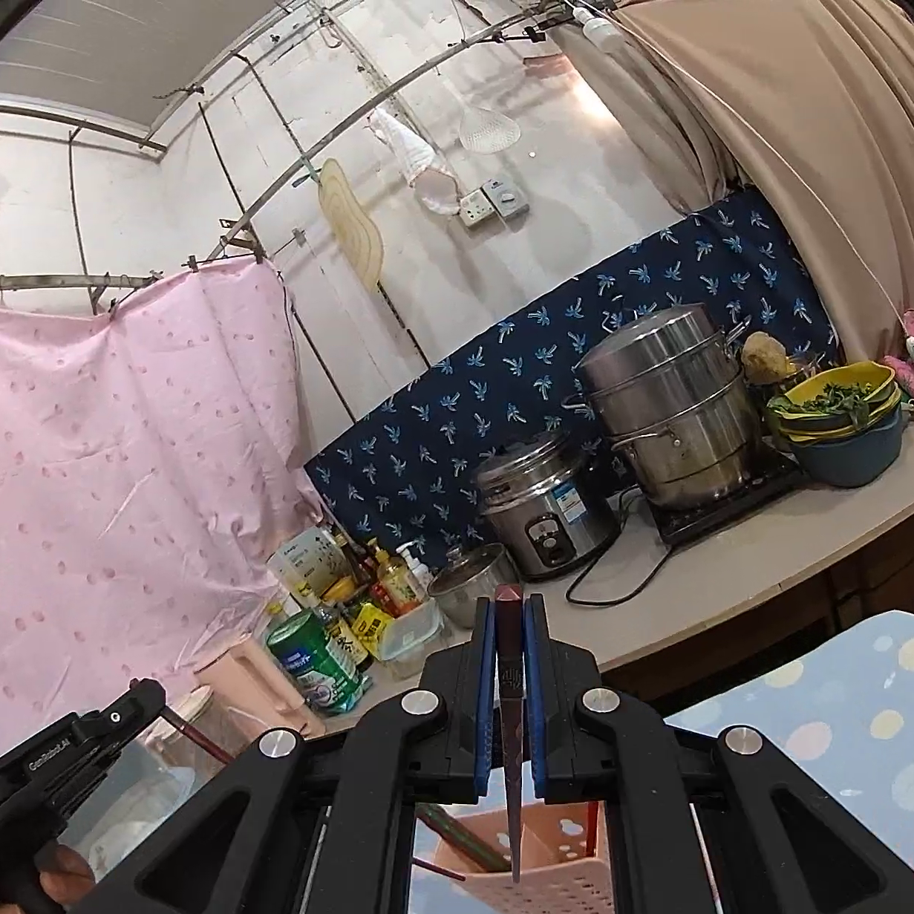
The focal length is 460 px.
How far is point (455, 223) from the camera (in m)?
1.096
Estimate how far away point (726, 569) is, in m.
0.631
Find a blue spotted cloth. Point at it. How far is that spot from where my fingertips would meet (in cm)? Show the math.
Where the fingertips would meet: pixel (515, 625), depth ≈ 12.9 cm
Blue spotted cloth: pixel (395, 477), depth ≈ 123.9 cm
Ahead = object depth - fingertip depth = 123.9 - 12.9 = 111.0 cm
Right of the fingertips ≈ -32.1 cm
Down from the fingertips ≈ -9.5 cm
Distance = √(ahead² + right² + down²) = √(111.0² + (-32.1)² + (-9.5)²) = 115.9 cm
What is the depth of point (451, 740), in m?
0.069
